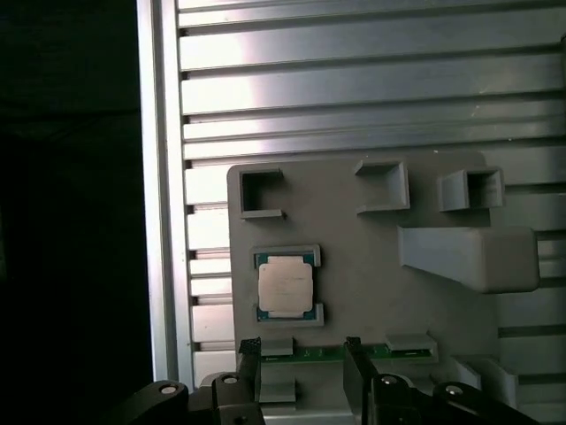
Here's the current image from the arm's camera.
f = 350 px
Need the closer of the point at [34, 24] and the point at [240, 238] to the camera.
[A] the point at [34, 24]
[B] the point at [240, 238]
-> B
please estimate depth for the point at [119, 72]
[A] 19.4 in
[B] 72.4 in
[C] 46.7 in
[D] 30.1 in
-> C
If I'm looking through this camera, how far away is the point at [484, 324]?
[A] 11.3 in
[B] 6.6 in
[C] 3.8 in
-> A
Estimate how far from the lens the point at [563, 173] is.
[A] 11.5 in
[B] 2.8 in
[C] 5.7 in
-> A
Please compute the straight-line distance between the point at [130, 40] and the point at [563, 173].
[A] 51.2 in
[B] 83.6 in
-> A
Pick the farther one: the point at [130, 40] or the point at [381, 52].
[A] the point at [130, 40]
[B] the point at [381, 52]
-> A
